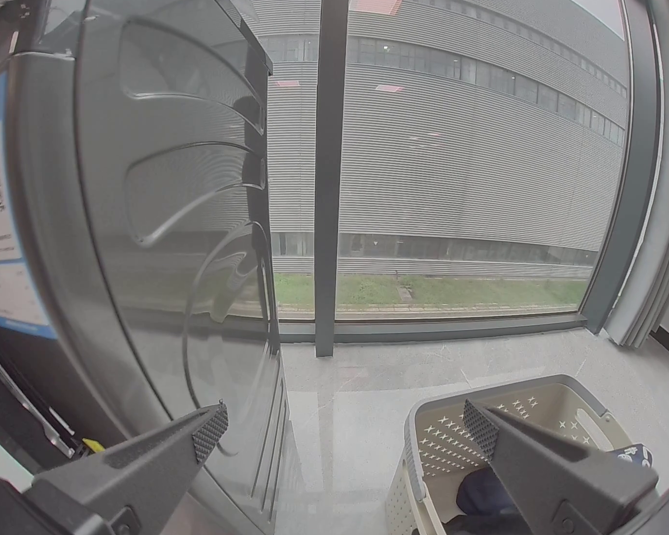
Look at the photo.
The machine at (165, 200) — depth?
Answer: 14.3 cm or so.
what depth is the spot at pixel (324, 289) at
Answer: I'd estimate 79.1 cm.
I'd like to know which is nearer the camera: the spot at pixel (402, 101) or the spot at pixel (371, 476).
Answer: The spot at pixel (371, 476) is the nearer one.
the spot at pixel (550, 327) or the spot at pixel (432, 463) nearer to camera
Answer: Pretty sure it's the spot at pixel (432, 463).
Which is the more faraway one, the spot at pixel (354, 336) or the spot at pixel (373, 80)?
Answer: The more distant is the spot at pixel (354, 336).
